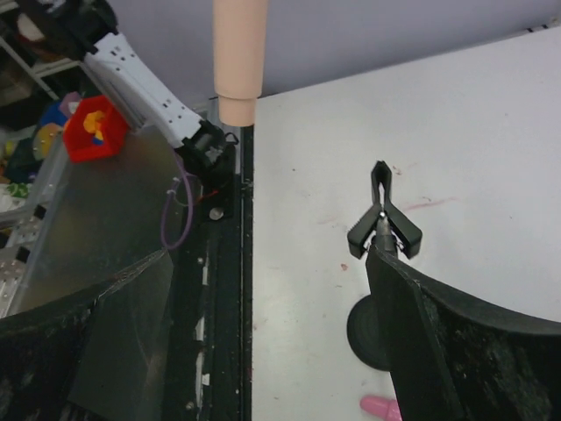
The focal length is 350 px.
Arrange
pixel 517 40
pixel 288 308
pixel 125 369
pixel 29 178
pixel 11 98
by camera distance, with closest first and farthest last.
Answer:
1. pixel 125 369
2. pixel 288 308
3. pixel 517 40
4. pixel 29 178
5. pixel 11 98

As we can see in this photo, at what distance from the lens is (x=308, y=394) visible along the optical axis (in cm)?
47.8

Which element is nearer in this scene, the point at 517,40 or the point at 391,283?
the point at 391,283

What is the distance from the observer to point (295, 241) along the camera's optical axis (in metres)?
0.615

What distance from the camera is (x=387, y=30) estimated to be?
782 millimetres

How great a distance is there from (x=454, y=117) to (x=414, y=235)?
0.542 meters

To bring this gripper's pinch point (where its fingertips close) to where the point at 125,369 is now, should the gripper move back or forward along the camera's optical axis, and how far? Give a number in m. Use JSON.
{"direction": "back", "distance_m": 0.044}

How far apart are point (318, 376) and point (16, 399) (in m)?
0.477

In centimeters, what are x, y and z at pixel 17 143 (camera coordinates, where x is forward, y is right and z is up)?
(223.8, -175.0, 45.4)

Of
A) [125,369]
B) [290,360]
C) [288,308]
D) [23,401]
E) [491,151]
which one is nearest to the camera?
[23,401]

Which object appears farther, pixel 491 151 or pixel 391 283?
pixel 491 151

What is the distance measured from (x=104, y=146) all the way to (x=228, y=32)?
2.550ft

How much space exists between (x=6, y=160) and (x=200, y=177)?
219.1 cm

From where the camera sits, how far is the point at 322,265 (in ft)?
1.896

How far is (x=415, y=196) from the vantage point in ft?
1.975

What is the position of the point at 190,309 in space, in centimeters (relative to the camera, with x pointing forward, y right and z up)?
(59.4, -16.0, -16.7)

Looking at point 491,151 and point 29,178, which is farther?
point 29,178

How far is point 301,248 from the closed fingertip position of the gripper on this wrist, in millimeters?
459

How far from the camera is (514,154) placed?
1.954ft

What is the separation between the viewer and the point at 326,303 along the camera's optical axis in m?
0.541

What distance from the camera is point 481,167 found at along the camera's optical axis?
59.9cm

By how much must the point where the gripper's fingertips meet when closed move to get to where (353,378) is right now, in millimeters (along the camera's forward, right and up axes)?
(325, 104, -210)

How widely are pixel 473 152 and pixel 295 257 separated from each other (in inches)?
14.77

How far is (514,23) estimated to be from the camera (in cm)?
78.5

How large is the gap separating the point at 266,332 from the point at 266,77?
619mm

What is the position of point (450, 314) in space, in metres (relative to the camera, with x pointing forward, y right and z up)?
(0.078, 0.038, -0.023)

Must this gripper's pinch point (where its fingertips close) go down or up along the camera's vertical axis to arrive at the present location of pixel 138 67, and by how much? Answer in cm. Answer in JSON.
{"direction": "up", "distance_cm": 25.2}
